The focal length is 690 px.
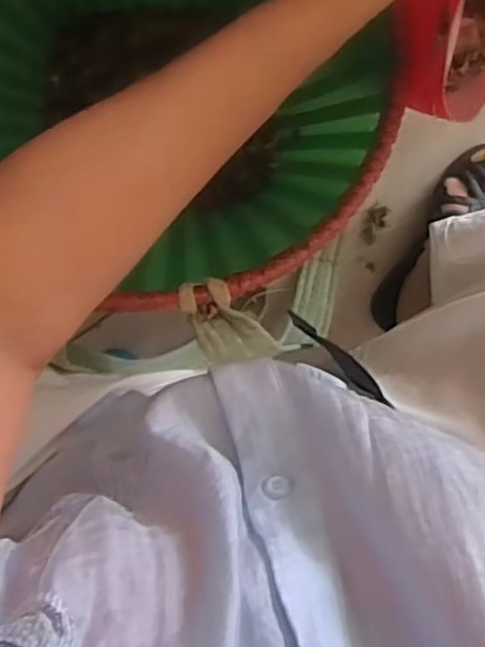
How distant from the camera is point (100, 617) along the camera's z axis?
0.217 m

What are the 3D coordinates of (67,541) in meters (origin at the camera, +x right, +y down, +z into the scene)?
(-0.057, 0.070, 0.240)

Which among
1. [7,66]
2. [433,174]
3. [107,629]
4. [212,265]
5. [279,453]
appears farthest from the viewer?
[433,174]

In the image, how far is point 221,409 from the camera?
0.323 m

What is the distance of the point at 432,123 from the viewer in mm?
779

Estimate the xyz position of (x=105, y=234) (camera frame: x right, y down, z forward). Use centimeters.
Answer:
(-5.4, -3.6, 27.3)

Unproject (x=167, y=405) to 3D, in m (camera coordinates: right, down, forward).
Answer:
(-0.034, 0.037, 0.328)

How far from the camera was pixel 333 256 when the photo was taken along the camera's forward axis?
76.5cm

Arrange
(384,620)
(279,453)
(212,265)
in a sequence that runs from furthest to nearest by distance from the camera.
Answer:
1. (212,265)
2. (279,453)
3. (384,620)

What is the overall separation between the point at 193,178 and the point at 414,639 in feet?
0.625

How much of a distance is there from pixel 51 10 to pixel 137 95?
422 millimetres

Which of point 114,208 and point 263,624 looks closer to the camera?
point 263,624

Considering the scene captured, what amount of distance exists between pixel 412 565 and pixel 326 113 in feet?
1.601

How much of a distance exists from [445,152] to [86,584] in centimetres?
68.8

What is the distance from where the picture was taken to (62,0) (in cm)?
60.7

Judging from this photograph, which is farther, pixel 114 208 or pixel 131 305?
pixel 131 305

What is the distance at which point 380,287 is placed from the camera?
79.1 centimetres

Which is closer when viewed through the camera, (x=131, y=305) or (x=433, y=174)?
(x=131, y=305)

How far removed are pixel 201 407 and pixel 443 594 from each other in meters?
0.132

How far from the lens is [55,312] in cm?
26.5

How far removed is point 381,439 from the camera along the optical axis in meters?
0.281

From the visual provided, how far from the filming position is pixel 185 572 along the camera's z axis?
24.3 cm

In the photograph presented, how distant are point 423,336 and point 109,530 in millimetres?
302
